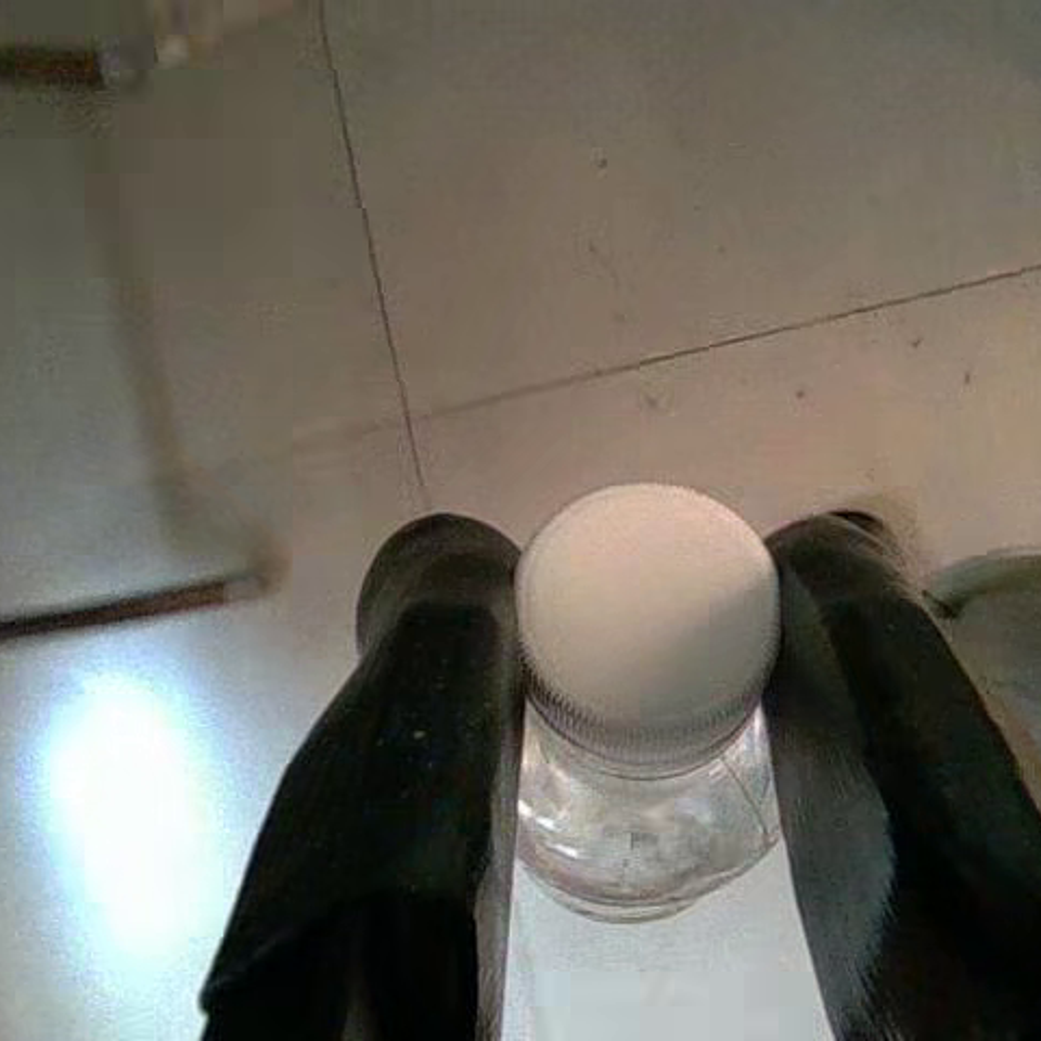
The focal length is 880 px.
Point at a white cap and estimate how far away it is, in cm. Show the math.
Location: (645, 584)
Edge pixels: (647, 484), (647, 768)
Size in the image = 768 - 484 = 284 px
Physical size ≈ 2.8 cm
Distance from the camera = focal length · physical size / size in the image = 880 · 2.8 / 284 = 8.7 cm
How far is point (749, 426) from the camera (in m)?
0.63
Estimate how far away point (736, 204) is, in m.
0.62
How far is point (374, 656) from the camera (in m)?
0.07
